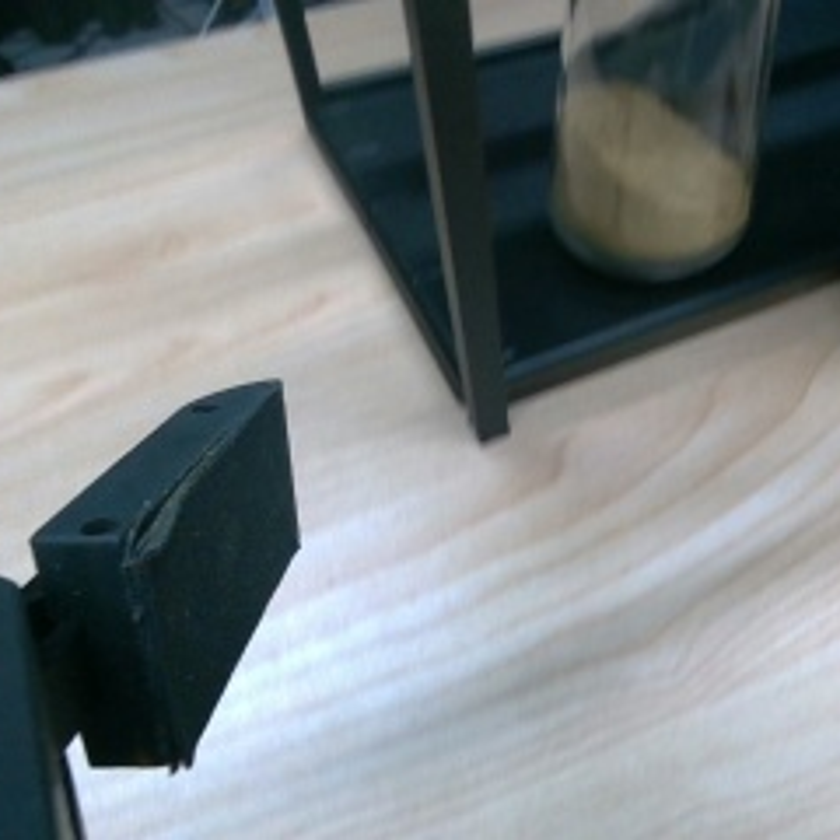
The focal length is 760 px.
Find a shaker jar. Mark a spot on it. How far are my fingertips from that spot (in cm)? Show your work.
Where the fingertips would meet: pixel (586, 471), depth ≈ 11.4 cm
Shaker jar: pixel (663, 57), depth ≈ 19.7 cm
Forward = object depth − fingertip depth = 19.7 − 11.4 = 8.3 cm
Right of the fingertips ≈ 2.7 cm
Down from the fingertips ≈ -10.2 cm
Straight-line distance = √(forward² + right² + down²) = √(8.3² + 2.7² + (-10.2)²) = 13.4 cm
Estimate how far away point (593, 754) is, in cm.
15.6
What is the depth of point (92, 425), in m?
0.228
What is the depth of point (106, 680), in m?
0.070
